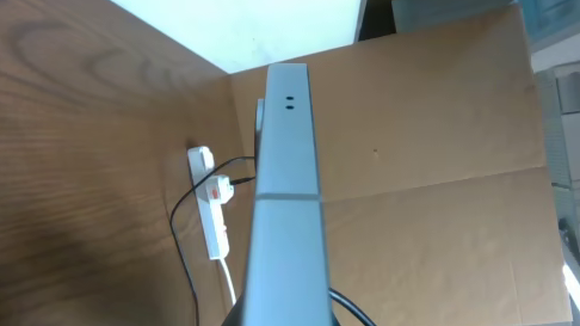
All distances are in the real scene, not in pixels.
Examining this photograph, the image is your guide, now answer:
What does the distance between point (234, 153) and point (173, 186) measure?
0.413 m

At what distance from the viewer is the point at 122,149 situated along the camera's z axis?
478 millimetres

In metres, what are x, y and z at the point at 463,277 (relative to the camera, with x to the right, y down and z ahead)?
(0.468, 0.310, 1.052)

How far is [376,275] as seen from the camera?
3.583ft

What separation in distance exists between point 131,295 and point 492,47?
3.236 ft

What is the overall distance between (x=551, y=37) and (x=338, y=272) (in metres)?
1.663

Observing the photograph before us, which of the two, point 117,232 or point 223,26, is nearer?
point 117,232

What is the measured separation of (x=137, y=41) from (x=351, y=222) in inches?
29.15

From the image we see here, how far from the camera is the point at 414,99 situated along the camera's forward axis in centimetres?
103.2

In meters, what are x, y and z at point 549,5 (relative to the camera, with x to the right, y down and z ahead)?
(1.908, -1.160, 2.918)

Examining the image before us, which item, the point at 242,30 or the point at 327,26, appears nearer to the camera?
the point at 242,30

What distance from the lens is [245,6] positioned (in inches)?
25.82

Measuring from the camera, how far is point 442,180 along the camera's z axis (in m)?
1.039

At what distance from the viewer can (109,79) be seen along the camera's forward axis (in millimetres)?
477

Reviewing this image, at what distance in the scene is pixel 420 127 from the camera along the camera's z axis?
1036 mm

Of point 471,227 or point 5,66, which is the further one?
point 471,227

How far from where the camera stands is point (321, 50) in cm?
105.7

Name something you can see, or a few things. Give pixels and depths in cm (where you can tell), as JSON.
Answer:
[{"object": "brown cardboard panel", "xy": [430, 171], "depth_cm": 104.2}, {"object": "phone", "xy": [284, 195]}, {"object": "socket", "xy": [210, 204], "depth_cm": 68.7}]
